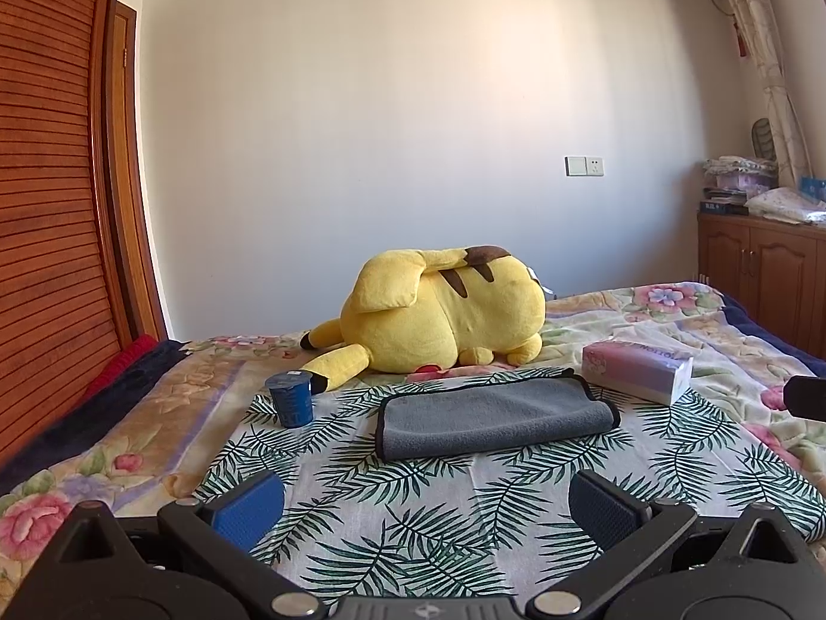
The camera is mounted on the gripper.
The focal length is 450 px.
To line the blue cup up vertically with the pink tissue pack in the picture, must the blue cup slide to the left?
no

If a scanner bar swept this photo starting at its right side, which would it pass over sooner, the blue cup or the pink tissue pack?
the pink tissue pack

